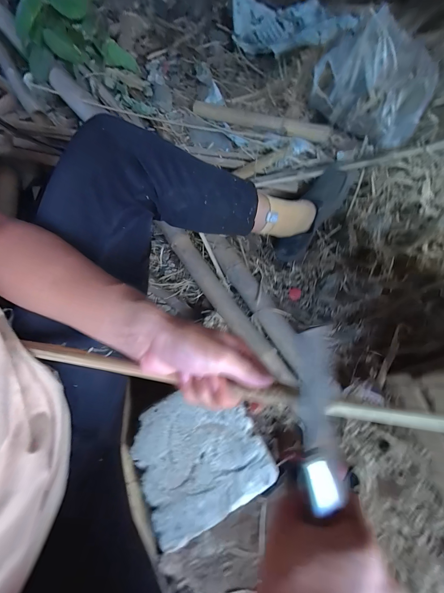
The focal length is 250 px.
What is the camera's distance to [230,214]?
18.98 inches

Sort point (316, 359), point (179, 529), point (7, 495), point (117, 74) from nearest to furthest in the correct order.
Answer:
point (7, 495), point (179, 529), point (316, 359), point (117, 74)

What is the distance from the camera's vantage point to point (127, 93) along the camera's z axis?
0.769 meters

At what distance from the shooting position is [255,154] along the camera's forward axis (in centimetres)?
71.2

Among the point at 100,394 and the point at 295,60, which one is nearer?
the point at 100,394

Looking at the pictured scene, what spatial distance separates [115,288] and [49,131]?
707 mm

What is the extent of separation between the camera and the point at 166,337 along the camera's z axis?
0.223 m

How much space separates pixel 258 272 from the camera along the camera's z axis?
0.597m

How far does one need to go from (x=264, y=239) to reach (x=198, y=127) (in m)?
0.417

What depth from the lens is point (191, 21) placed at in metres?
1.028

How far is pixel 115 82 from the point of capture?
759 mm

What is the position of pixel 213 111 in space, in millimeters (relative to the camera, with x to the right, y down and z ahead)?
(-25, -598, 785)

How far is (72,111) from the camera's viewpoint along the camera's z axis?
77.8cm

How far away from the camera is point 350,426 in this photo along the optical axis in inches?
17.66

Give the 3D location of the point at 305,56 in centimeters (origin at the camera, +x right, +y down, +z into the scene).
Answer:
(24.3, -69.9, 69.3)

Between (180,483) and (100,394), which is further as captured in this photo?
(180,483)

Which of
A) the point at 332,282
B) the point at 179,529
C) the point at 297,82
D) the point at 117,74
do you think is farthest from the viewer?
the point at 117,74

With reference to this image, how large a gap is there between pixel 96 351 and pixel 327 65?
84.8 cm

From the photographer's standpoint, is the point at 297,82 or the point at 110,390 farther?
the point at 297,82

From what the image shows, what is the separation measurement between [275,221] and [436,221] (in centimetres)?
42.1

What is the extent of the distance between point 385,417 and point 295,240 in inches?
17.71

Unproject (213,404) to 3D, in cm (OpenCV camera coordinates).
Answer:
(-0.7, 9.8, 23.3)

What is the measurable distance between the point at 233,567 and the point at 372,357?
1.466 ft
